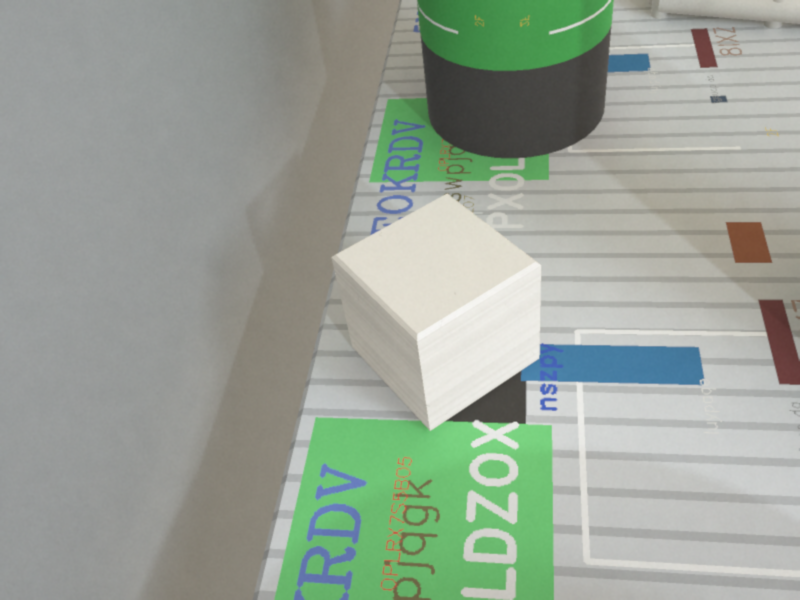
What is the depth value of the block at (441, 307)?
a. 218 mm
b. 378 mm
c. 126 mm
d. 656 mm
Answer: a.
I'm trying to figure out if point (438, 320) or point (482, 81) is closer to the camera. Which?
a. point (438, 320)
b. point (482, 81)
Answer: a.
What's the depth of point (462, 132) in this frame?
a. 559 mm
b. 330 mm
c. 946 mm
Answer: b.
